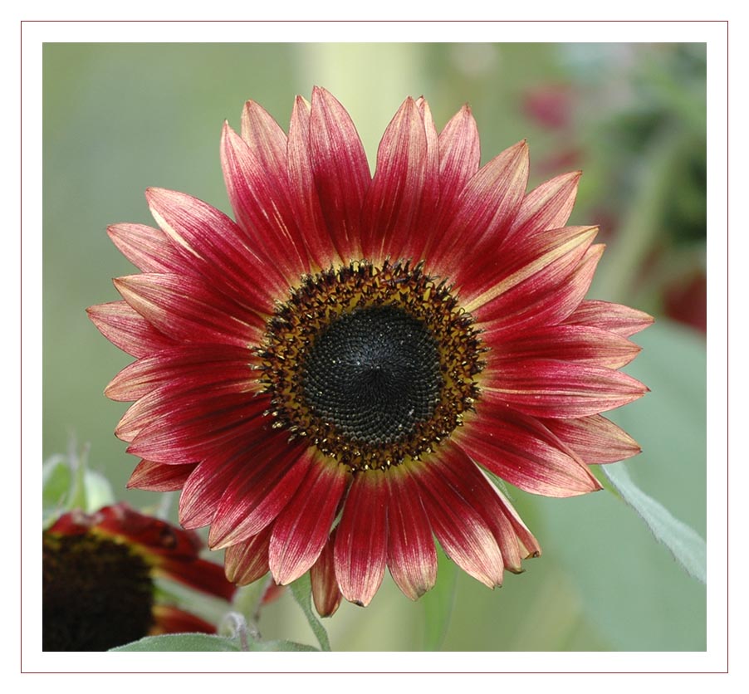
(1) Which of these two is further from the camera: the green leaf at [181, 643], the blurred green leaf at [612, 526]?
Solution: The blurred green leaf.
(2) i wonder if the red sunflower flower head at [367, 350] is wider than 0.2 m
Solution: No.
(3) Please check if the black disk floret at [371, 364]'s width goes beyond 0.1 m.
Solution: No.
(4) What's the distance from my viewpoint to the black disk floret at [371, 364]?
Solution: Approx. 0.341 m.
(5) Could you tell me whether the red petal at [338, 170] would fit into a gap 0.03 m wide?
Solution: Yes.
